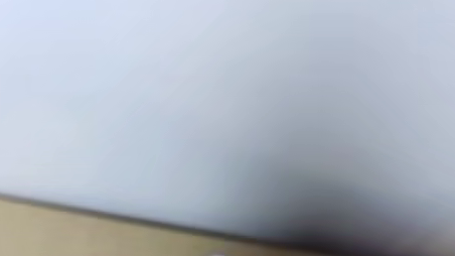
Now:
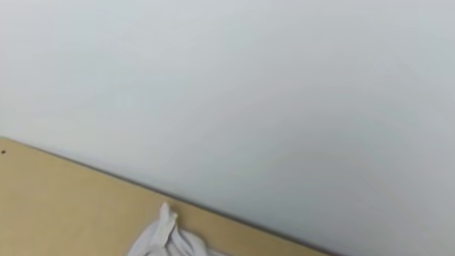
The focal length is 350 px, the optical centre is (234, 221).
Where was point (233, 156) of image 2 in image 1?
[142, 166]
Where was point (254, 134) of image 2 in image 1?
[157, 140]
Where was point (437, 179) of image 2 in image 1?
[382, 155]
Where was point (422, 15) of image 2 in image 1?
out of view
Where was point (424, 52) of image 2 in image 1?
[338, 17]
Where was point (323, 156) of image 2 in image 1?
[241, 150]
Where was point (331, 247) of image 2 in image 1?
[277, 237]
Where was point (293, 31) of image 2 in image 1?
[169, 23]
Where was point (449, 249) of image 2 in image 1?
[411, 221]
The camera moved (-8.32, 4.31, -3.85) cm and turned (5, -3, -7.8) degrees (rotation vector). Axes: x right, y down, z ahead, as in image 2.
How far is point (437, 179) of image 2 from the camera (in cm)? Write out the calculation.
In image 1: (382, 155)
Lens distortion: too large to triangulate
Estimated depth ~ 48.8 cm
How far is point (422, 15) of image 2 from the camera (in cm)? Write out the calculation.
In image 1: out of view, so can't triangulate
Estimated depth ~ 29.1 cm
